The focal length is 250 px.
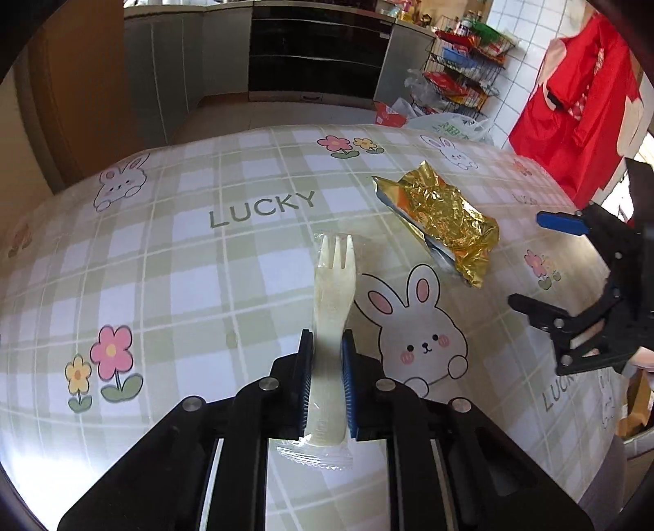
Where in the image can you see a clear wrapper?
[332, 294]

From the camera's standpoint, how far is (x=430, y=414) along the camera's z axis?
64 mm

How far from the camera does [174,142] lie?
38.71 inches

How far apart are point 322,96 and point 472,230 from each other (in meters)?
1.80

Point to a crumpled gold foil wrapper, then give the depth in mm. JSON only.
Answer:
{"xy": [444, 223], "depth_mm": 183}

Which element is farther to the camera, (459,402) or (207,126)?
(207,126)

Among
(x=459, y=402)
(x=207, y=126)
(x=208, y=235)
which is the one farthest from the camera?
(x=207, y=126)

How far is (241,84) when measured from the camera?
1306mm

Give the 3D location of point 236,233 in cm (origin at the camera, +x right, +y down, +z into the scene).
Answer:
(-6.6, -2.9, 17.8)

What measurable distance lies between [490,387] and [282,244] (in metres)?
0.19

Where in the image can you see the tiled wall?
[529,60]

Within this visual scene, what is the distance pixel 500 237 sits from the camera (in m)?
0.23

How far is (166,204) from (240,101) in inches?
68.31

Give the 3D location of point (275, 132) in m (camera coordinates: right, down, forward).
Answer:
(-0.061, -0.171, 0.272)

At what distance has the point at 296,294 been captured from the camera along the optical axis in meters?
0.16

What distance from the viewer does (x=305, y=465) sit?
0.10m

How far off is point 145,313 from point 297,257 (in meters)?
0.11

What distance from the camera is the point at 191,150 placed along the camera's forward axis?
0.23m

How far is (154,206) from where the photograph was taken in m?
0.18

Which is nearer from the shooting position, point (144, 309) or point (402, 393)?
point (402, 393)
